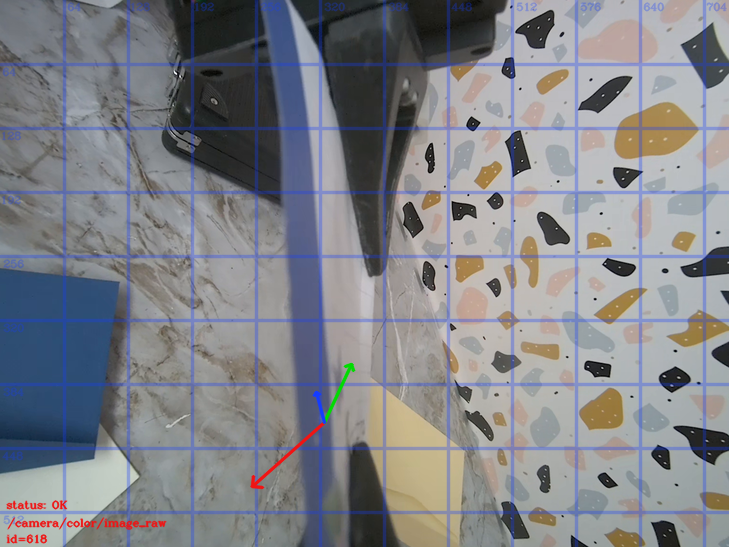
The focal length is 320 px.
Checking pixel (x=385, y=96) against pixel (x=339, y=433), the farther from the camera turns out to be pixel (x=385, y=96).
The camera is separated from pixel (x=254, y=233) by 35cm.
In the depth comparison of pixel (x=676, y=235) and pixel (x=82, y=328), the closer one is pixel (x=82, y=328).
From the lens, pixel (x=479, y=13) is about 11cm away.
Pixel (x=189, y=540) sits 23cm from the camera.
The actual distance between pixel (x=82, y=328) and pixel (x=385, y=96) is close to 25cm.
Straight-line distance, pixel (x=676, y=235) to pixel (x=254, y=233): 47cm.
